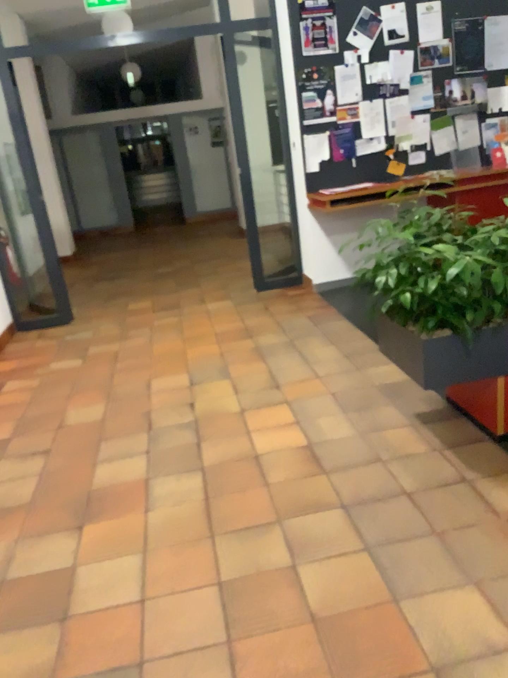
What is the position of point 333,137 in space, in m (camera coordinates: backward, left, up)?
(-4.88, -0.69, 1.67)

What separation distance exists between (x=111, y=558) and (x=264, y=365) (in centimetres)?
183

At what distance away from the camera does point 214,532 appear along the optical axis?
83.0 inches

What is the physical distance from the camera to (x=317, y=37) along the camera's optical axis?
15.1 feet

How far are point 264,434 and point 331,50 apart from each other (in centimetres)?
342

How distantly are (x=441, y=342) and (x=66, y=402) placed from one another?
7.58 feet

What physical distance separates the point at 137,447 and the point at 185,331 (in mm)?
1840

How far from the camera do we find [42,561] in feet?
6.82

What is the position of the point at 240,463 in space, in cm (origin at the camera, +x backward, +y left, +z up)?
(-256, 5, -59)

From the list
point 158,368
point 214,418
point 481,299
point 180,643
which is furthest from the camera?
point 158,368

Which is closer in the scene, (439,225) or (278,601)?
(278,601)

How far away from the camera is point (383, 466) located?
238 cm

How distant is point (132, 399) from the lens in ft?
11.2

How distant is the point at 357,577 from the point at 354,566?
0.05m

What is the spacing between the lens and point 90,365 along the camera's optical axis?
13.4ft

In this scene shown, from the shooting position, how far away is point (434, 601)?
1.67 metres

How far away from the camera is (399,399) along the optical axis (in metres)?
2.94

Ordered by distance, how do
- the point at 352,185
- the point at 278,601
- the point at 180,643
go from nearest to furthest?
the point at 180,643, the point at 278,601, the point at 352,185

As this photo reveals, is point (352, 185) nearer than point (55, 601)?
No

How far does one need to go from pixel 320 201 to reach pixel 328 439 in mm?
2651

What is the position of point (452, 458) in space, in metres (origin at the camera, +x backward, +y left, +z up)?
(-2.36, -0.83, -0.53)

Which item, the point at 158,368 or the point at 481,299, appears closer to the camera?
the point at 481,299

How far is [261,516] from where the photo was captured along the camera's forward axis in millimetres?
2166
